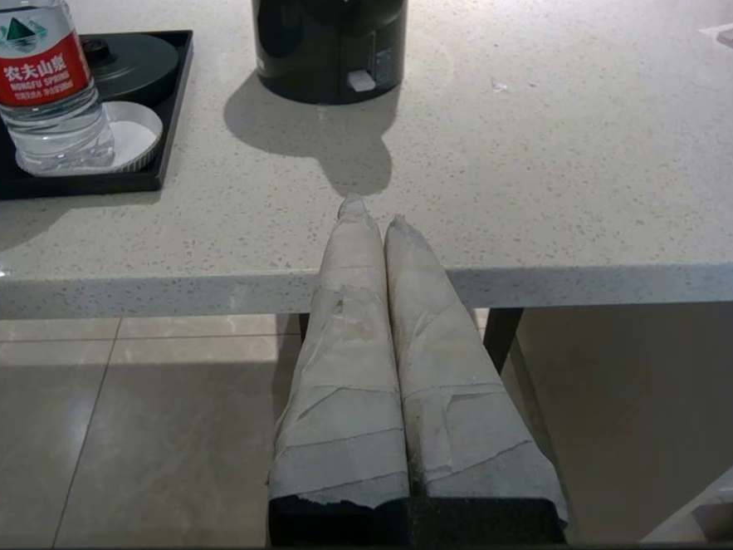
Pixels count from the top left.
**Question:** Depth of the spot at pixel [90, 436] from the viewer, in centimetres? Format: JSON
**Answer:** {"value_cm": 113.2}

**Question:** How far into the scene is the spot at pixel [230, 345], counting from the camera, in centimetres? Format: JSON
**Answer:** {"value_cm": 130.1}

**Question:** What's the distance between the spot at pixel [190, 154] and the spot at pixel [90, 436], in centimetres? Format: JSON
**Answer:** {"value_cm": 100.6}

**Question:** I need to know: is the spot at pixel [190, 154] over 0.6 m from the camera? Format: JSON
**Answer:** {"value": false}

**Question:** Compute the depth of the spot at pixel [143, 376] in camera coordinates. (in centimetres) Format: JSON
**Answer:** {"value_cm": 123.1}

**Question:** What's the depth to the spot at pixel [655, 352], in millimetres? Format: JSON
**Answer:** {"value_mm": 740}

